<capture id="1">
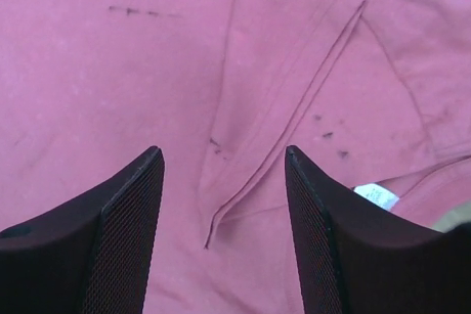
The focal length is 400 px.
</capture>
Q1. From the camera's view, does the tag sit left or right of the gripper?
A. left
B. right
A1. B

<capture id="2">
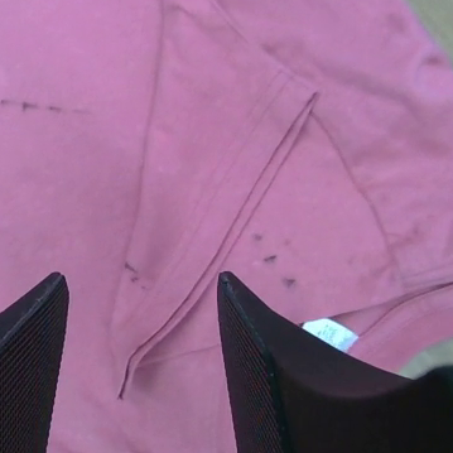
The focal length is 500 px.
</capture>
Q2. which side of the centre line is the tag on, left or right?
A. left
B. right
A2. B

